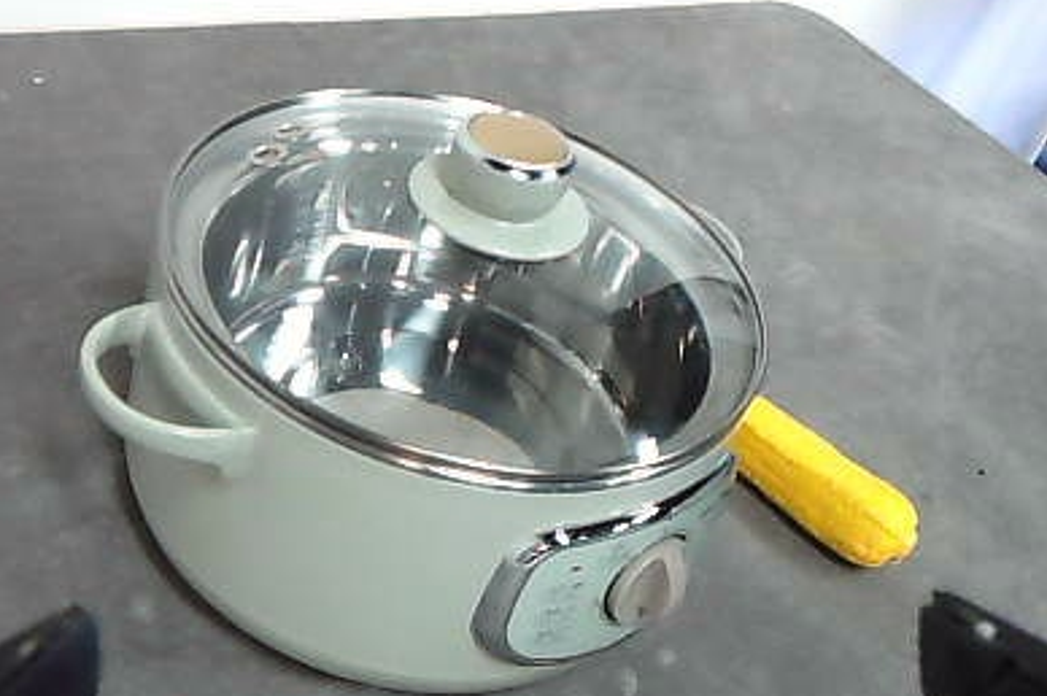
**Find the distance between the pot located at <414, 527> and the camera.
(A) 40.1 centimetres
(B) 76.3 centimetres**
A

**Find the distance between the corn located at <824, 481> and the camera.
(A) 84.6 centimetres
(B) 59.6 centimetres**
B

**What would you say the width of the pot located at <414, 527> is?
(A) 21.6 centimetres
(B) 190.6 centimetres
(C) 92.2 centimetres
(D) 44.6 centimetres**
A

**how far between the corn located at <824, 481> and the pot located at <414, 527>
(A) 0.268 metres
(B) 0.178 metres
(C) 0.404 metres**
A

